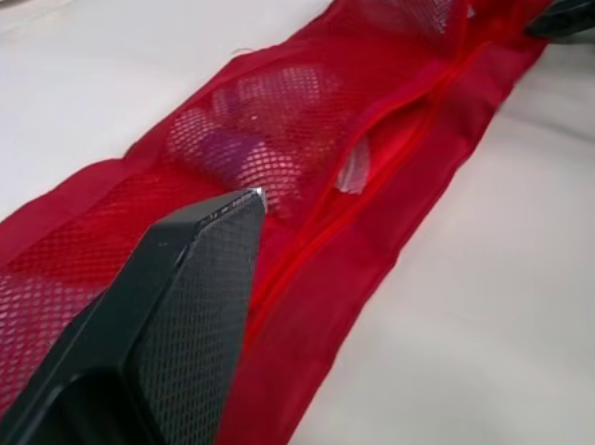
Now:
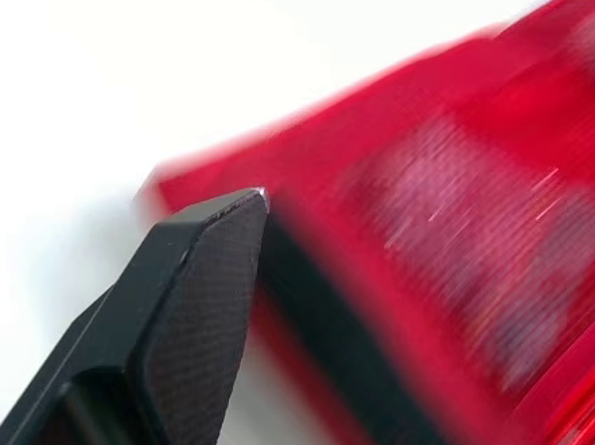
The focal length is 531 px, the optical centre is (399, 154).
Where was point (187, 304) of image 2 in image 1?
on the gripper
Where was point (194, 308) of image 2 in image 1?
on the gripper
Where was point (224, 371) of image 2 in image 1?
on the gripper
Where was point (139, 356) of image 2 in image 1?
on the gripper
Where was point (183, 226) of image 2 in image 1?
on the gripper
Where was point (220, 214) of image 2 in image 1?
on the gripper
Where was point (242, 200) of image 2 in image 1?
on the gripper
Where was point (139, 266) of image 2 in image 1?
on the gripper
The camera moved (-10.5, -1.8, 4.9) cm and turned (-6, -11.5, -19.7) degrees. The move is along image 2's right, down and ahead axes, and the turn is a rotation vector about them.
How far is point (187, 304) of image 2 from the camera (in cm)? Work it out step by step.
Same point in image 1: it moves with the camera, so can't triangulate
Depth ≈ 6.6 cm
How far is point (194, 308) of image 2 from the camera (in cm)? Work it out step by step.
Same point in image 1: it moves with the camera, so can't triangulate
Depth ≈ 6.8 cm
